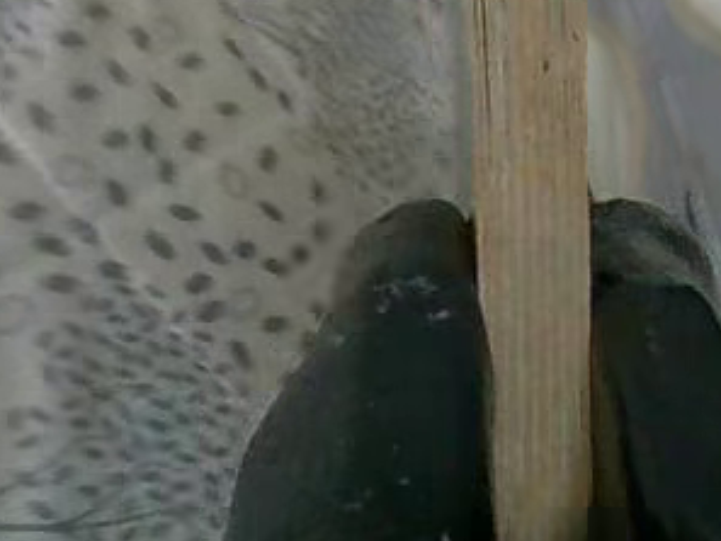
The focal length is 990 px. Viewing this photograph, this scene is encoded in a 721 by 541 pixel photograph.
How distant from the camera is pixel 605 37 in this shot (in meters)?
0.376

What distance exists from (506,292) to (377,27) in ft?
0.987

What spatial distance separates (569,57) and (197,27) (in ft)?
0.791

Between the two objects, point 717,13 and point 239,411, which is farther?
point 717,13

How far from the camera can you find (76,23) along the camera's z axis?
0.902 ft

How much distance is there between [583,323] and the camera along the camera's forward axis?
0.229ft

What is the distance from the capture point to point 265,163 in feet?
0.971

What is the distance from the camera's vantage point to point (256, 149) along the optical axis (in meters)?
0.296

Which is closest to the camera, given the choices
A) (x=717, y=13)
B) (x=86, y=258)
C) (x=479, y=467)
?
(x=479, y=467)

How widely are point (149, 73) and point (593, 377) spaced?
0.237 meters

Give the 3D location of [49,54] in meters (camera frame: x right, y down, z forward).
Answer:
(-0.082, -0.058, 0.266)

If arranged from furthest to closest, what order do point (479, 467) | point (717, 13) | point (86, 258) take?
point (717, 13) → point (86, 258) → point (479, 467)

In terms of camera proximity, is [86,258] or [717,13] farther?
[717,13]

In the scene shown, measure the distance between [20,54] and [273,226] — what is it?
81 mm

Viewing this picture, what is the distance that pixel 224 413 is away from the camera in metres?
0.254

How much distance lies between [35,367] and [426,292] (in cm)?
17.7

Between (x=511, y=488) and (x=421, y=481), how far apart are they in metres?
0.012

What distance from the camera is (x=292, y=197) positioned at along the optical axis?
29.7 cm

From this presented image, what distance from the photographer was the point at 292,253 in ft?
0.947

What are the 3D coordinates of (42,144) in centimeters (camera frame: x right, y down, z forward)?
(-8.0, -3.2, 25.4)

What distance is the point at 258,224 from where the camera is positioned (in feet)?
0.935

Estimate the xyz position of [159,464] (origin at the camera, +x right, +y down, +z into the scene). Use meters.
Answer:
(-0.046, 0.045, 0.238)
